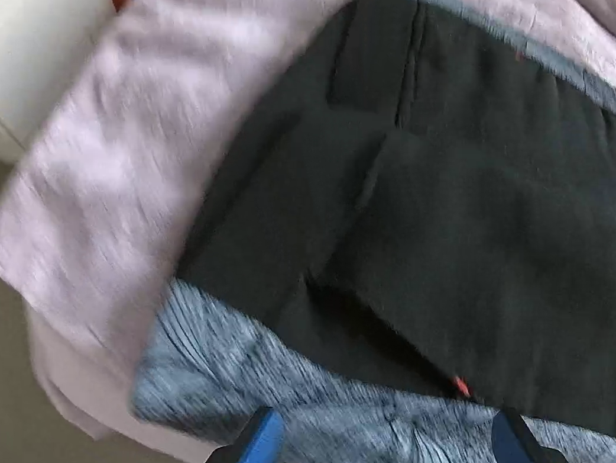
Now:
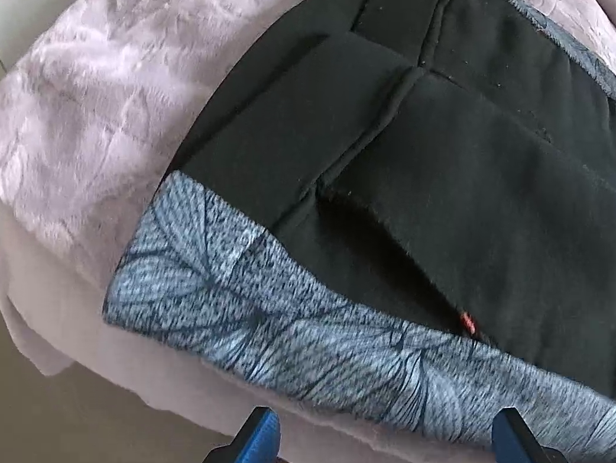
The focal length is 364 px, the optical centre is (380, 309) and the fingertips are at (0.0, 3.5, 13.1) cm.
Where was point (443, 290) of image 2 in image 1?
[434, 360]
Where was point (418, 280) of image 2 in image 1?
[409, 351]
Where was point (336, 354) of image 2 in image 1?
[333, 434]
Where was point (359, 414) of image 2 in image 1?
out of view
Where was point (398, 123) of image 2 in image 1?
[376, 199]
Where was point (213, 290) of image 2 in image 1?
[219, 388]
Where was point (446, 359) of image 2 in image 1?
[436, 427]
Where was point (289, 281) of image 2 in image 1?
[288, 370]
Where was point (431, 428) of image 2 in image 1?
out of view
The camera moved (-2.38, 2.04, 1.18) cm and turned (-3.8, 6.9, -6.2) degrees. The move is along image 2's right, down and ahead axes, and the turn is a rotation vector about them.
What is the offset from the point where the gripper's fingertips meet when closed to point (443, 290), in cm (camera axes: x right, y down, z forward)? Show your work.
Match in image 1: (434, 360)
Lens distortion: small
With the camera's turn undone = (434, 360) rotated by (3.8, -6.9, 6.2) degrees = (385, 338)
Disparity in x = 385 − 443 = -58 px
Pixels from centre = 385 − 380 = 5 px
Depth = (focal length × move right − pixels from centre × move ahead) / disparity = (364 × (-2.38) − 5 × 1.18) / (-58) = (-866.32 − 5.9) / (-58) = -872.22 / (-58) = 15.0 cm
Right of the camera = (x − centre x) × depth / focal length = (443 − 380) × 15.0 / 364 = 2.6 cm
Down from the camera = (y − centre y) × depth / focal length = (290 − 309) × 15.0 / 364 = -0.8 cm
From the fingertips = (right, down, depth) − fingertips = (2.6, -0.8, 15.0) − (0.0, 3.5, 13.1) = (2.6, -4.3, 1.9) cm
Would closing now pinch that exact spot? no
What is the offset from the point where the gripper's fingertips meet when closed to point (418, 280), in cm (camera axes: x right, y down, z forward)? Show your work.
Match in image 1: (409, 351)
Lens distortion: small
With the camera's turn undone = (409, 351) rotated by (3.8, -6.9, 6.2) degrees = (362, 327)
Disparity in x = 362 − 418 = -56 px
Pixels from centre = 362 − 380 = -18 px
Depth = (focal length × move right − pixels from centre × move ahead) / disparity = (364 × (-2.38) − (-18) × 1.18) / (-56) = (-866.32 − (-21.24)) / (-56) = -845.08 / (-56) = 15.1 cm
Right of the camera = (x − centre x) × depth / focal length = (418 − 380) × 15.1 / 364 = 1.6 cm
Down from the camera = (y − centre y) × depth / focal length = (280 − 309) × 15.1 / 364 = -1.2 cm
From the fingertips = (right, down, depth) − fingertips = (1.6, -1.2, 15.1) − (0.0, 3.5, 13.1) = (1.6, -4.7, 2.0) cm
Would closing now pinch that exact spot? no
